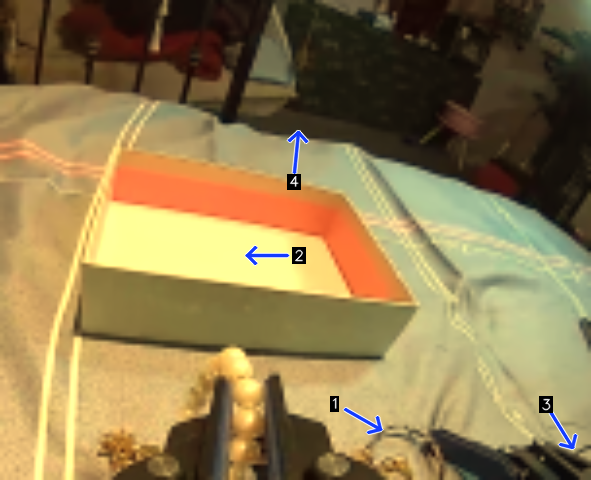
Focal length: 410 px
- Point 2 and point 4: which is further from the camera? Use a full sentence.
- Comparing how far point 2 and point 4 are from the camera, the farther is point 4.
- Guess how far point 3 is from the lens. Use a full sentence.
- The range from the camera to point 3 is 0.253 metres.
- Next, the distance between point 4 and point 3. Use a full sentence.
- The straight-line distance between point 4 and point 3 is 2.112 metres.
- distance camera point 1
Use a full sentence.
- The z-distance from the camera to point 1 is 0.212 metres.
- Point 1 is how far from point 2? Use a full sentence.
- As the crow flies, point 2 to point 1 is 0.167 metres.
